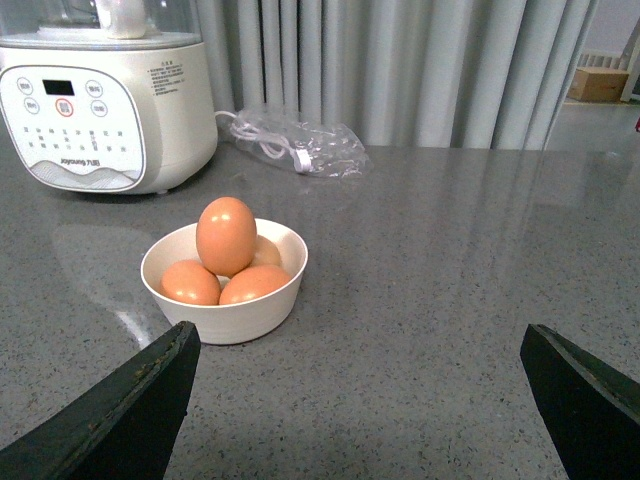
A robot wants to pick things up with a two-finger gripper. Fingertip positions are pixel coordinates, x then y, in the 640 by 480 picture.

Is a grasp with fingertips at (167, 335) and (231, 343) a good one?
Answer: No

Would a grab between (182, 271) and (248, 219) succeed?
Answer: Yes

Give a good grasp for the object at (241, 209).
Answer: [[195, 317], [202, 364]]

